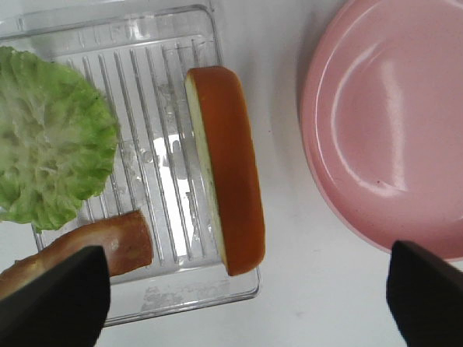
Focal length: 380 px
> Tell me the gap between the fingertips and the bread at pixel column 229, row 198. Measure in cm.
4 centimetres
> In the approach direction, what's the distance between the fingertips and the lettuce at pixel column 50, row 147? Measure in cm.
15 centimetres
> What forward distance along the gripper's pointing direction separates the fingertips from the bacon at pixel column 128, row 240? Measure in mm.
148 millimetres
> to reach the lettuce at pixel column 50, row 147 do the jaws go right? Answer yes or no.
no
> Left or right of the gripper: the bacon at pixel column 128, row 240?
left
